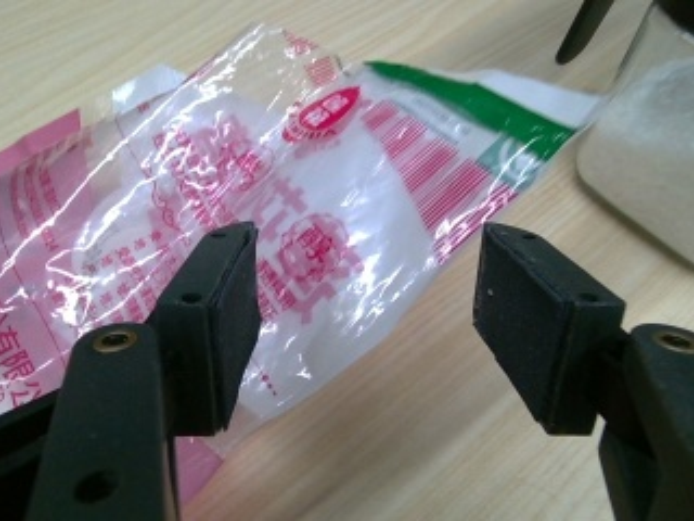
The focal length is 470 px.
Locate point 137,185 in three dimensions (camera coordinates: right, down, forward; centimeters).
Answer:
(-6.5, -2.3, 14.5)

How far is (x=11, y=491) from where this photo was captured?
6.0 centimetres

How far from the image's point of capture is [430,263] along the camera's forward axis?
4.76 inches

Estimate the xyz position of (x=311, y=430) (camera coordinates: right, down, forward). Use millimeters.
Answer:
(-10, 49, 136)

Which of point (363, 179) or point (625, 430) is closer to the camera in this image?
point (625, 430)

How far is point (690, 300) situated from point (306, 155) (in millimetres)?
133

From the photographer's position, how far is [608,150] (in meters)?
0.161

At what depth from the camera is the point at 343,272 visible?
4.92 inches

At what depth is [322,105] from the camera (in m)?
0.159

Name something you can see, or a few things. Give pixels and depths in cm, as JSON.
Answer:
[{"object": "bag", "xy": [237, 207], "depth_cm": 14.7}]

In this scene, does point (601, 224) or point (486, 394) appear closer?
point (486, 394)

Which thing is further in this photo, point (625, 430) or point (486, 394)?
point (486, 394)

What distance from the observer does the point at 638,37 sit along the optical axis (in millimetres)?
141

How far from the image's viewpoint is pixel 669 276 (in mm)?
159

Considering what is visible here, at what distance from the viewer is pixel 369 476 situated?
0.129 metres

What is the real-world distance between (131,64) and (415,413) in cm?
22.0

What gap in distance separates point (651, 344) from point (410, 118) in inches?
3.79

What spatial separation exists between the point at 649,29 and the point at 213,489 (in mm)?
177
